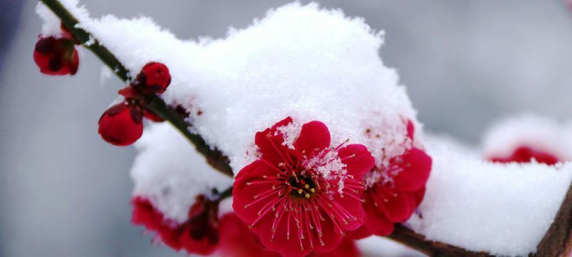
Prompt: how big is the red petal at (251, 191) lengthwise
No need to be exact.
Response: 0.01 meters

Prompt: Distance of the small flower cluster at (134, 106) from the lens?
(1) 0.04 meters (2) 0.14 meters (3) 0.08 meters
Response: (2) 0.14 meters

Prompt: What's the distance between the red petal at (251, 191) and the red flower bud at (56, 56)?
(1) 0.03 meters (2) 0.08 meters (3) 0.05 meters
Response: (3) 0.05 meters

